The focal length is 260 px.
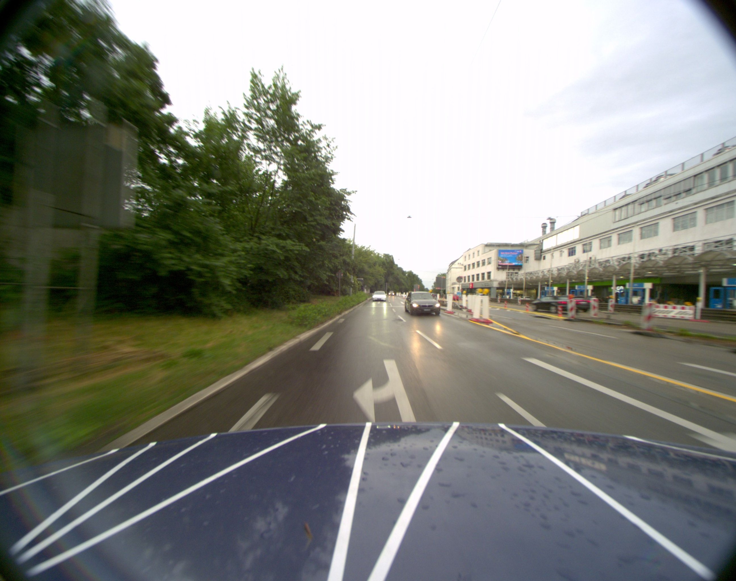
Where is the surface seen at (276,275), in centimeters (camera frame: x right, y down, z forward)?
(-409, -79, 1134)

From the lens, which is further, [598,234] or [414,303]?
[598,234]

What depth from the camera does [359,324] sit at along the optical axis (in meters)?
12.7

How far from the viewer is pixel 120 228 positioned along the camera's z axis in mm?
3555

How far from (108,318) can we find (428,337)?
955cm

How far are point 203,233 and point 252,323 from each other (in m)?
3.63

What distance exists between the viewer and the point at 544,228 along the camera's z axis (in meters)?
64.7

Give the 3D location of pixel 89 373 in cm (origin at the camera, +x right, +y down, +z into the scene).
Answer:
(-432, 123, 399)

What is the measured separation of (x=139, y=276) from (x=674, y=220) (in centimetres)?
5042

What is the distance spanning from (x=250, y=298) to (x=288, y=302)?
10.1 metres

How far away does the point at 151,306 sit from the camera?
7723 mm

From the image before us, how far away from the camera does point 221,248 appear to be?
8.15 metres

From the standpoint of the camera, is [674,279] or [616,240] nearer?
[674,279]

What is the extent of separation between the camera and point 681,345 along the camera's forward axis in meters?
7.73

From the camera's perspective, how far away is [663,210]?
3286 centimetres

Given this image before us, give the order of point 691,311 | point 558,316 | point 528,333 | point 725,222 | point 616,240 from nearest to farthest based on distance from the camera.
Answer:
1. point 528,333
2. point 558,316
3. point 691,311
4. point 725,222
5. point 616,240

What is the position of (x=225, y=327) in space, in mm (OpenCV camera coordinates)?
(-4784, 1127, 8562)

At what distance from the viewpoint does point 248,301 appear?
43.7 ft

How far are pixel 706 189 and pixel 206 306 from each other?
4748cm

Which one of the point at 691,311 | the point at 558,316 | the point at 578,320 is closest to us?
the point at 578,320

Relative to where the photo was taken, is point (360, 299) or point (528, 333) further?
point (360, 299)

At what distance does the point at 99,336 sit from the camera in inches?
236

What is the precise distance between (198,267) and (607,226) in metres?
57.2
